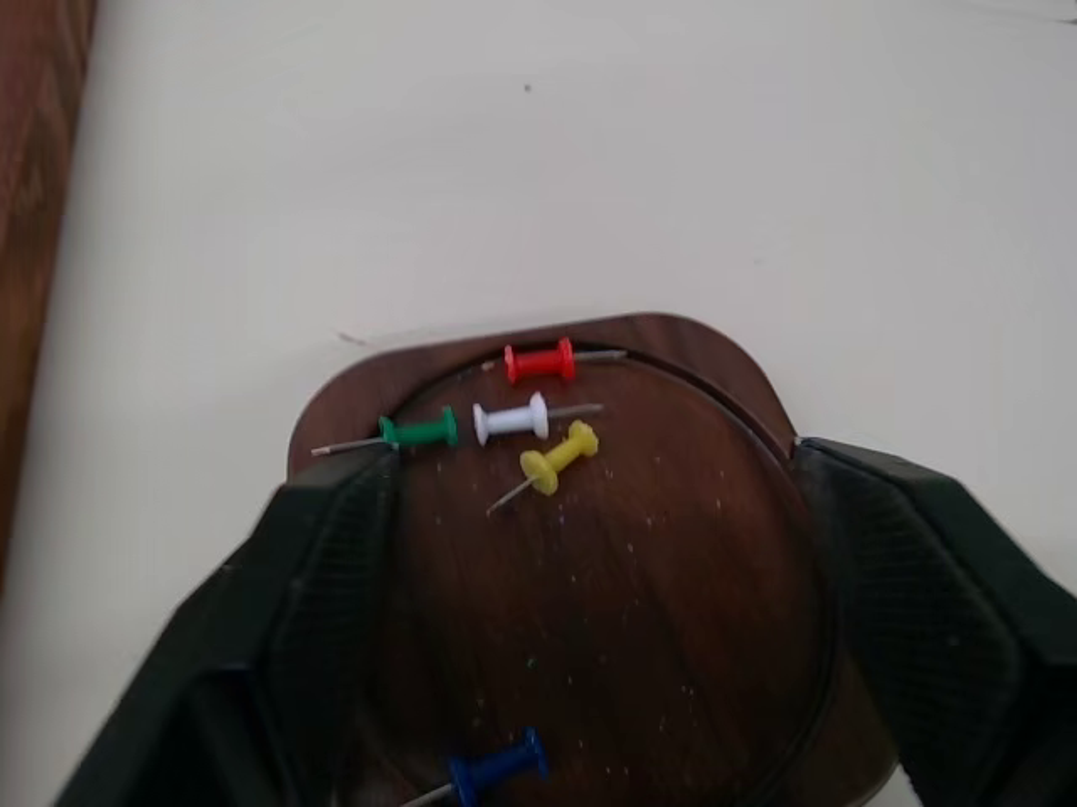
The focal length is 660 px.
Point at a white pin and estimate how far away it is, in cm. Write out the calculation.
Position in the image: (525, 419)
Edge pixels: (475, 423), (601, 409)
Size in pixels = √((601 - 475)² + (423 - 409)²) = 127 px
Real size ≈ 2.4 cm
Distance from the camera = focal length × real size / size in pixels = 660 × 2.4 / 127 = 12.5 cm
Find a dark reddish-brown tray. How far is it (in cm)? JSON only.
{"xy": [641, 614], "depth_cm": 10.6}
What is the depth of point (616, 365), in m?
0.128
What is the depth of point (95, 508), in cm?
10.7
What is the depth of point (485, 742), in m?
0.093
